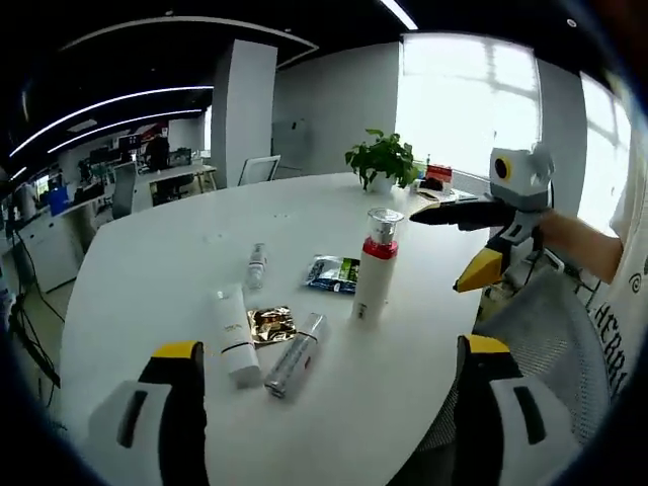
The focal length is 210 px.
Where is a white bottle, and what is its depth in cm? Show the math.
Position in the image: (375, 278)
Opposite edges: (360, 262), (393, 268)
Span in the image = √((393 − 360)² + (268 − 262)²) = 34 px
True span ≈ 4.1 cm
Depth = focal length × true span / span in the image = 210 × 4.1 / 34 = 25.3 cm
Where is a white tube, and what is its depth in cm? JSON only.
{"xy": [234, 334], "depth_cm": 22.8}
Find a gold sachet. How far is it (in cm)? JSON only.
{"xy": [268, 324], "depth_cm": 28.1}
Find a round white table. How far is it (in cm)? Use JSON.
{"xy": [153, 252], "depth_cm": 42.4}
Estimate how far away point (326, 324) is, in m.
0.30
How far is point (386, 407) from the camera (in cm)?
17.9
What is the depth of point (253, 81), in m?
2.17
